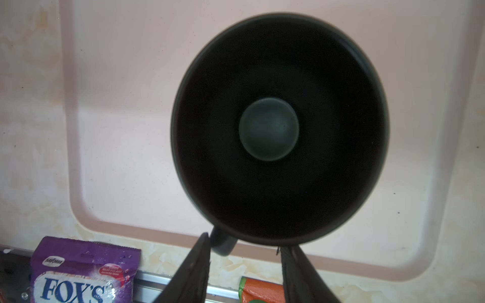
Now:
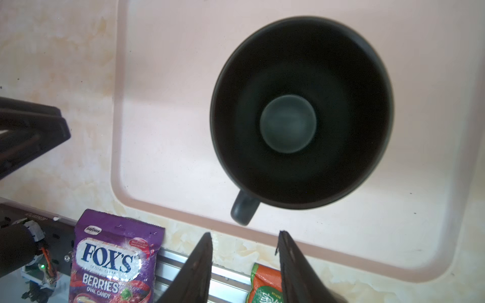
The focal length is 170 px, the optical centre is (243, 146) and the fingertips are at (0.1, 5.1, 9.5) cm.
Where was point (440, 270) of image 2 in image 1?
[423, 266]
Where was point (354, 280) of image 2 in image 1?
[343, 283]
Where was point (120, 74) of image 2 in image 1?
[70, 77]
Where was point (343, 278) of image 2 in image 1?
[333, 282]
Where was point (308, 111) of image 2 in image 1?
[290, 115]
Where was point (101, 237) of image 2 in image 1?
[64, 269]
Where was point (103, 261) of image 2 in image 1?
[68, 297]
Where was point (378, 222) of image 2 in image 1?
[364, 224]
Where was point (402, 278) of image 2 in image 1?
[388, 278]
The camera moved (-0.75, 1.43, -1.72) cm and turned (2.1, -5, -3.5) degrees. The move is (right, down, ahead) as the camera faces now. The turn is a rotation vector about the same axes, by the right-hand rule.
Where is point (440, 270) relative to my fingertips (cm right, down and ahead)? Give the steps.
Same point in image 1: (423, 266)
Lens distortion: small
Without the rotation = (423, 266) rotated by (-2.1, 5, 3.5) degrees = (455, 302)
Disparity in y = 302 - 270 = 32 px
Pixels from centre = 302 - 146 = 156 px
Depth = (focal length * move down - pixels from centre * move ahead) / disparity = (170 * 1.43 - 156 * (-1.72)) / 32 = (243.1 - (-268.32)) / 32 = 511.42 / 32 = 16.0 cm
Right of the camera: about 18.6 cm
Down from the camera: about 10.9 cm
From the fingertips = (right, down, depth) - fingertips = (18.6, 10.9, 16.0) - (0.1, 5.1, 9.5) = (18.5, 5.8, 6.5) cm
Between the fingers? no
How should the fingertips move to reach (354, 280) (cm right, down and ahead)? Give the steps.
Same point in image 1: (343, 283)
Lens distortion: small
Without the rotation = (343, 283) rotated by (-2.1, 5, 3.5) degrees = (358, 309)
Disparity in y = 309 - 280 = 29 px
Pixels from centre = 309 - 146 = 163 px
Depth = (focal length * move down - pixels from centre * move ahead) / disparity = (170 * 1.43 - 163 * (-1.72)) / 29 = (243.1 - (-280.36)) / 29 = 523.46 / 29 = 18.1 cm
Right of the camera: about 11.9 cm
Down from the camera: about 13.4 cm
From the fingertips = (right, down, depth) - fingertips = (11.9, 13.4, 18.1) - (0.1, 5.1, 9.5) = (11.8, 8.3, 8.6) cm
Between the fingers? no
